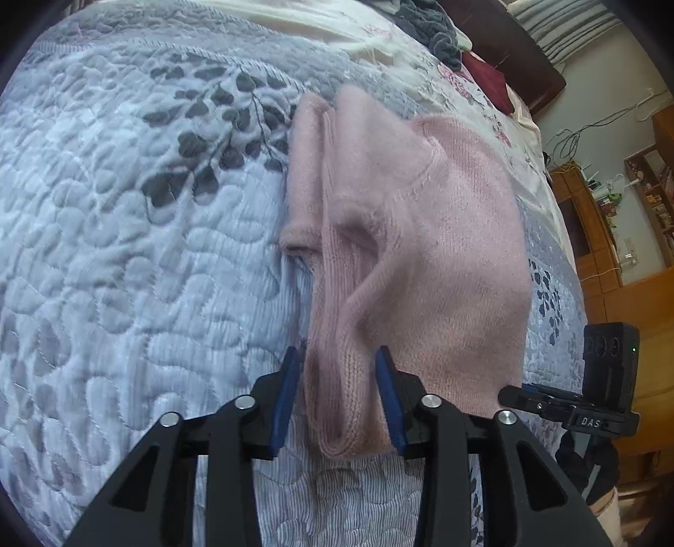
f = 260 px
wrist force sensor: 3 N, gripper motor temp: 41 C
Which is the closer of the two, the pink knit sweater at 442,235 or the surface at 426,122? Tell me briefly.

The pink knit sweater at 442,235, it seems.

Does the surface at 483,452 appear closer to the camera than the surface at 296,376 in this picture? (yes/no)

Yes

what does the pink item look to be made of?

soft knitted fabric

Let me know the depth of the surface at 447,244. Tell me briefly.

Around 151mm.

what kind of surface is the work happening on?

a bed with a quilted cover

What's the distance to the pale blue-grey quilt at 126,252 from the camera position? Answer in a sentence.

I'd estimate 98mm.

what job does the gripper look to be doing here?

folding a garment

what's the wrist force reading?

3 N

